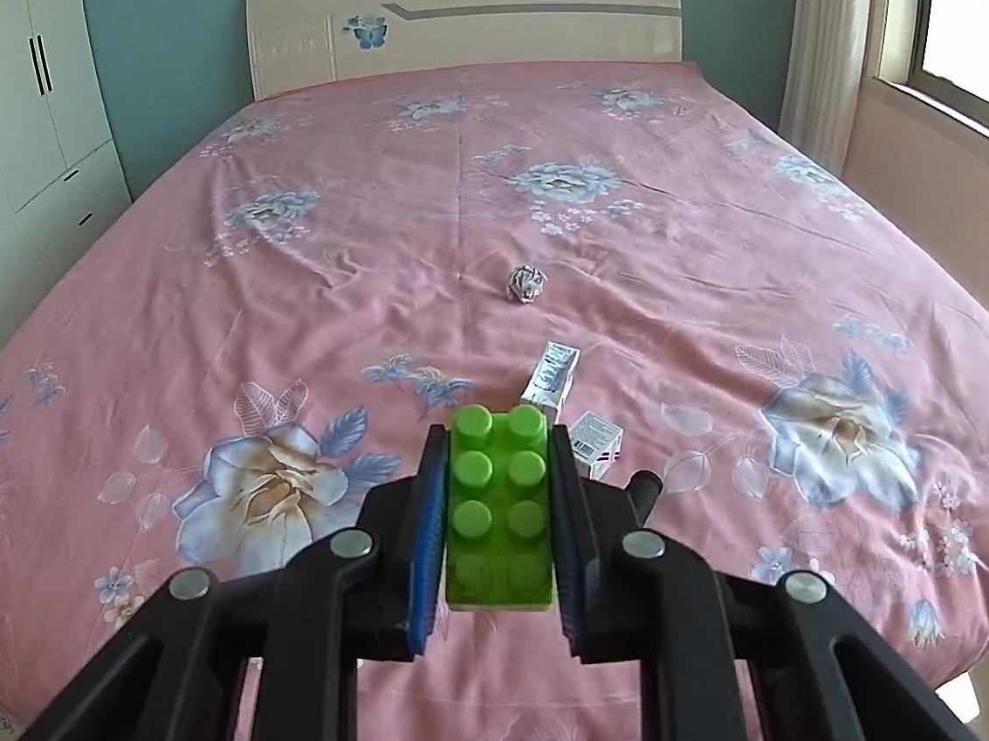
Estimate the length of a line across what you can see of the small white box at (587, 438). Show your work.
Real span ~ 5.4 cm
Edges: (571, 425), (616, 460)
Span in the image = sqrt((616 - 571)**2 + (460 - 425)**2) = 57 px
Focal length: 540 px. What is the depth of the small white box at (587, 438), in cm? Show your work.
Distance from the camera = focal length * real span / span in the image = 540 * 5.4 / 57 = 51.2 cm
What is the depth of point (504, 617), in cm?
37.1
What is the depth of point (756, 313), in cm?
66.9
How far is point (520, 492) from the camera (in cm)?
9.8
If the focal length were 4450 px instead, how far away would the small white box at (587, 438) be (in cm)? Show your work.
Distance from the camera = focal length * real span / span in the image = 4450 * 5.4 / 57 = 421.6 cm
